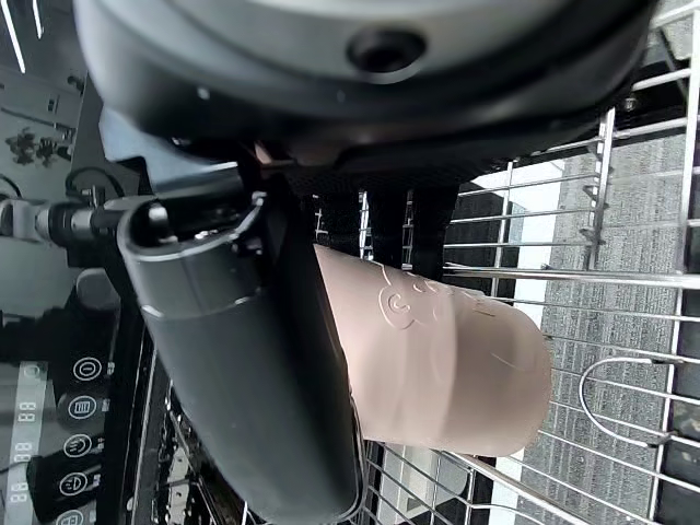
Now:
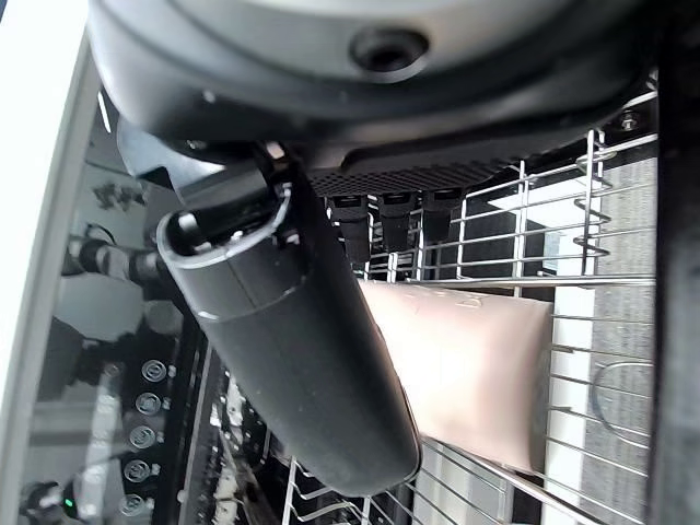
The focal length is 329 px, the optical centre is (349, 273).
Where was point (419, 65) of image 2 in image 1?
on the gripper
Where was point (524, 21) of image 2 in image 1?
on the gripper
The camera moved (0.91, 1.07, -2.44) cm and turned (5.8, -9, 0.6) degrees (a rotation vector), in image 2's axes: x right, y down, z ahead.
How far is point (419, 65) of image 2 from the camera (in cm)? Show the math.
Same point in image 1: it moves with the camera, so can't triangulate
Depth by eye ≈ 4.3 cm
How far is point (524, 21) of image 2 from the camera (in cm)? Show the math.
Same point in image 1: it moves with the camera, so can't triangulate
Depth by eye ≈ 3.8 cm
